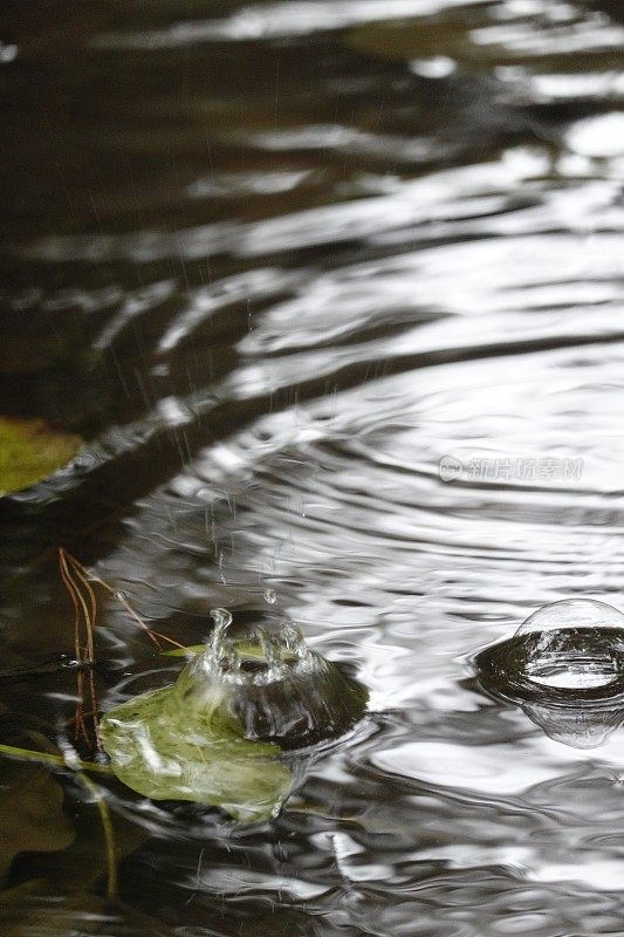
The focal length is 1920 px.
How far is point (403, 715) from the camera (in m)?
0.435
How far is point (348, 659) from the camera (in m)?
0.461
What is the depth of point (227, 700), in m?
0.425
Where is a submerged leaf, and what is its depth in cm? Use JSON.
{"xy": [192, 757], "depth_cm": 41.2}
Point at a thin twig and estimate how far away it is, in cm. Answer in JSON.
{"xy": [107, 833], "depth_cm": 39.4}
